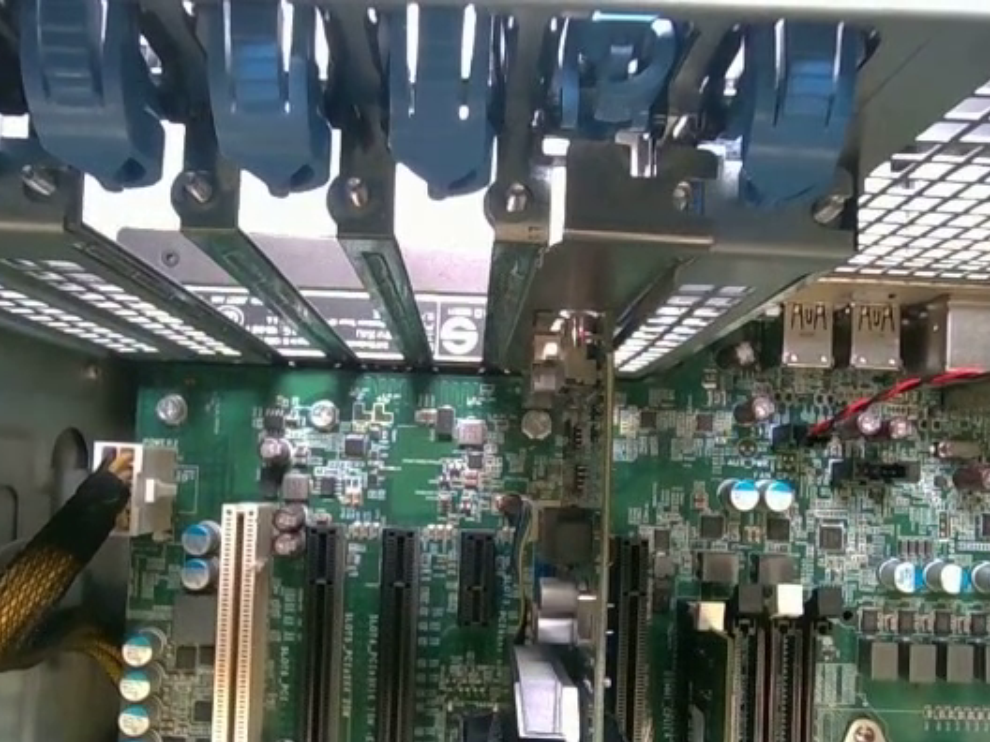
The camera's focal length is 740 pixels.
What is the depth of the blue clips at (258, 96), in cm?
8.1
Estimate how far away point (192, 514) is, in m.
0.202
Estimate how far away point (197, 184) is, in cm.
9.4
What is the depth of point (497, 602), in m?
0.203
